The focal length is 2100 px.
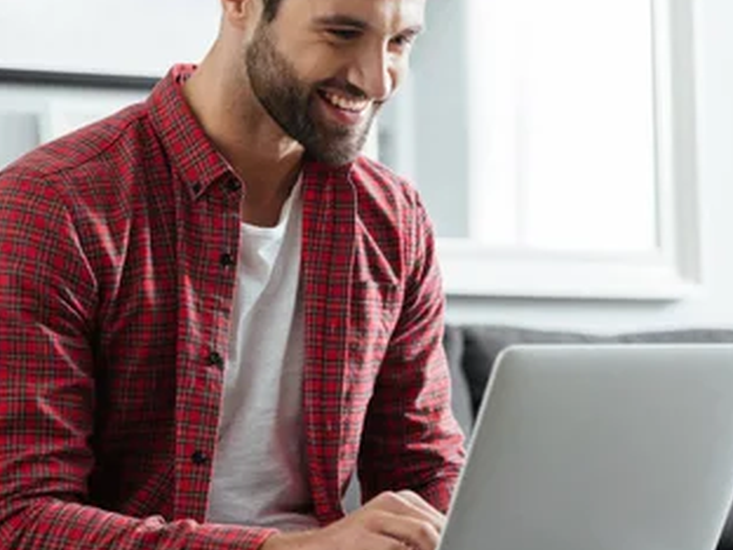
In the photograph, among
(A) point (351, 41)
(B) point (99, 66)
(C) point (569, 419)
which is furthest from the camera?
(B) point (99, 66)

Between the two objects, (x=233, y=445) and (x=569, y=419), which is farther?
(x=233, y=445)

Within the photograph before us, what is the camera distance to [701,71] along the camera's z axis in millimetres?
3420

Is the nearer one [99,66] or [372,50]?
[372,50]

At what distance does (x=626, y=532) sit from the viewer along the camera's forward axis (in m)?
1.56

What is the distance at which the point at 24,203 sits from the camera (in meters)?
1.67

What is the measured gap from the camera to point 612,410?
1477mm

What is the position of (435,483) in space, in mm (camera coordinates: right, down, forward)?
(63, 190, 1921)

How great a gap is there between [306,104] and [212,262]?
0.16 m

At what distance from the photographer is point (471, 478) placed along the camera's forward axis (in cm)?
141

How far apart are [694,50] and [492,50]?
0.37m

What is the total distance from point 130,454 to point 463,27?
164cm

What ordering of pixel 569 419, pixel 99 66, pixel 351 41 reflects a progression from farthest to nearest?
pixel 99 66 > pixel 351 41 > pixel 569 419

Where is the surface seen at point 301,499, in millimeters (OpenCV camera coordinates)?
(-56, 194, 1830)

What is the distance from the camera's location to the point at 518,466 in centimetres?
144

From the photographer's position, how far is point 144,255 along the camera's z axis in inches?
68.1

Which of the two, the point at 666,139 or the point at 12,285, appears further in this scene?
the point at 666,139

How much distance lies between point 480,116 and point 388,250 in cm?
132

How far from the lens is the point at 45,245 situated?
5.42 ft

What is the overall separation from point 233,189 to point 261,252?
77mm

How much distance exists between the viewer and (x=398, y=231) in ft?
6.37

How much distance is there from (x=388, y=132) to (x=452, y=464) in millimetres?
1295

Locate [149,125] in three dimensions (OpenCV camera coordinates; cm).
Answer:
(-19, -13, 181)
